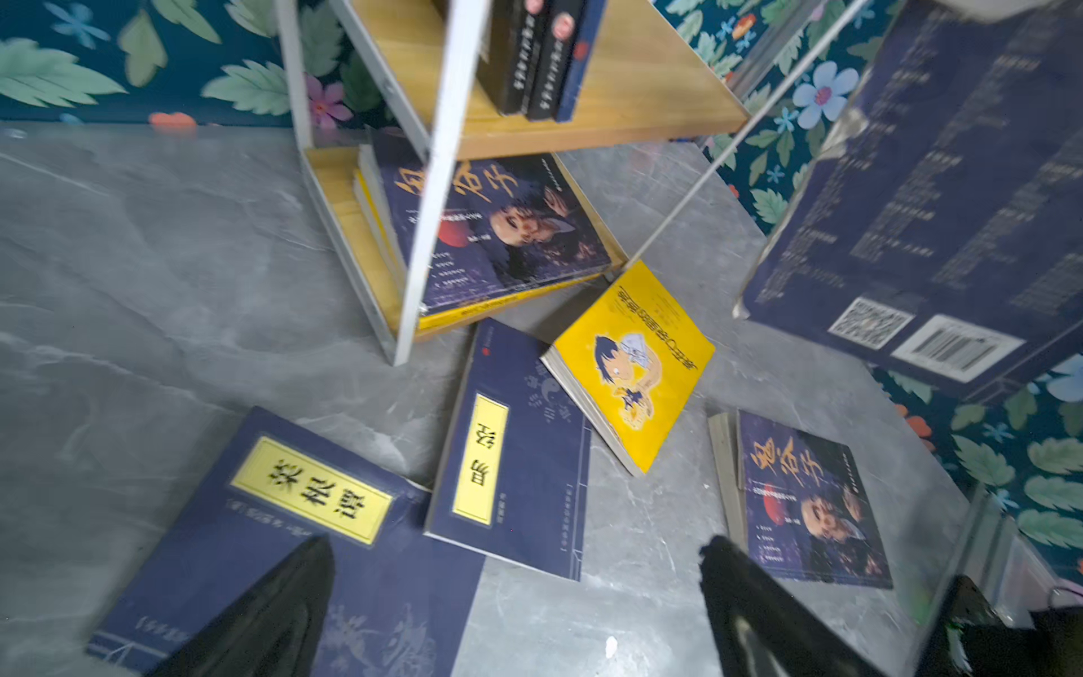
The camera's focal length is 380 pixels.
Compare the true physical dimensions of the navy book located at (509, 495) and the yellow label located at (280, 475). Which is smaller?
The yellow label
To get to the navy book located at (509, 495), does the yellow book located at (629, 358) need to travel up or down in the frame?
Down
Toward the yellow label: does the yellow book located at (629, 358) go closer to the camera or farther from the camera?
Closer
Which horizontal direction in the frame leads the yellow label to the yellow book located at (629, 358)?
Right
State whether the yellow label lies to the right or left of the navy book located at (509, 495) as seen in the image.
Left
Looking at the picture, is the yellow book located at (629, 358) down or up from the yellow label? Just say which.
Up
